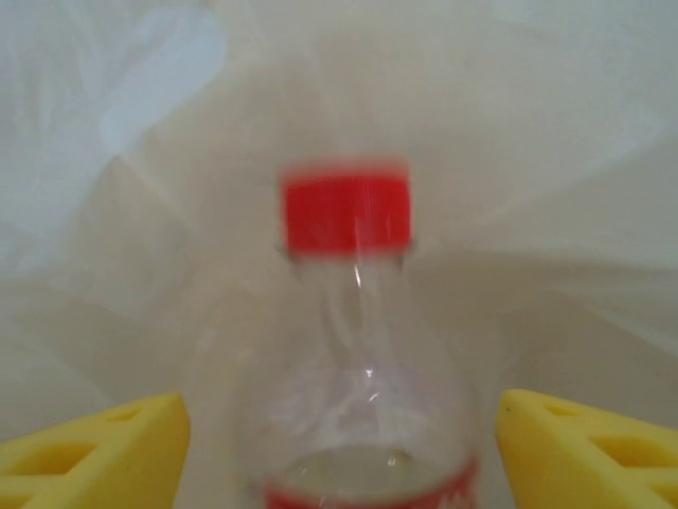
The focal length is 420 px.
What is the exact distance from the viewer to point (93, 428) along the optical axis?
0.073 meters

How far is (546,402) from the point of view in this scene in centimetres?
8.1

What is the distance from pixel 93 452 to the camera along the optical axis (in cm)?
6.6

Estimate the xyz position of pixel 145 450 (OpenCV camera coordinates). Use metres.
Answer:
(-0.034, 0.035, 0.074)

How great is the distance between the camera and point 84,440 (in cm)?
7.0

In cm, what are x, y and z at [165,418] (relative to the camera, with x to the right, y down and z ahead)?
(-3.4, 3.2, 8.3)

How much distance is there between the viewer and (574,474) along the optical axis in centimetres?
6.4

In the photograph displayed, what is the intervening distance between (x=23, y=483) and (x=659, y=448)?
9.6 centimetres

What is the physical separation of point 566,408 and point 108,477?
8.0cm

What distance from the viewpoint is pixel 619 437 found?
0.069m

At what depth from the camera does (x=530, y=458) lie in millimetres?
79

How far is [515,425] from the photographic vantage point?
0.277ft

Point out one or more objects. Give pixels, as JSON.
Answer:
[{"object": "cream liner", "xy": [531, 107]}]
